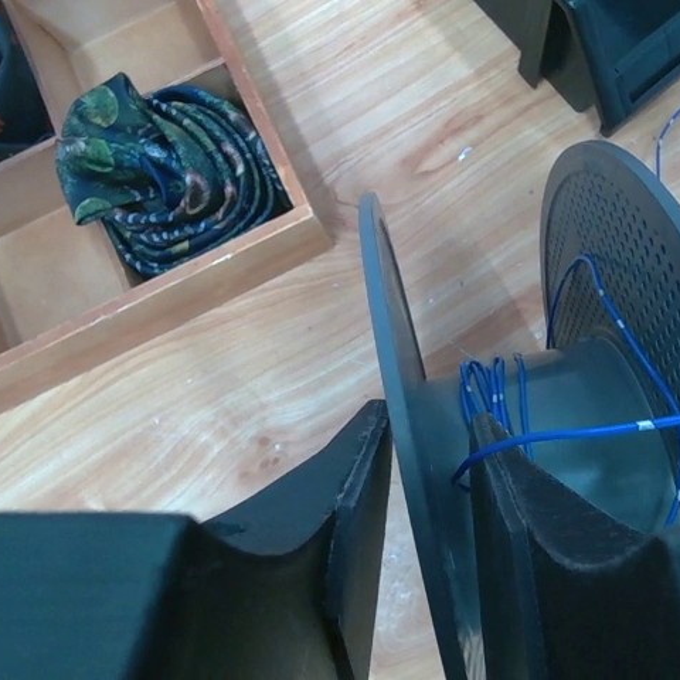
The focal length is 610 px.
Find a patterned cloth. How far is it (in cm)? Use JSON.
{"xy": [165, 169], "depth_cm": 26.1}
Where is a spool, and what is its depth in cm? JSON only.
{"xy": [615, 218], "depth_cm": 14.9}
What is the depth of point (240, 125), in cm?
27.5
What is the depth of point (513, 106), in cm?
32.4
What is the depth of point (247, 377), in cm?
30.8
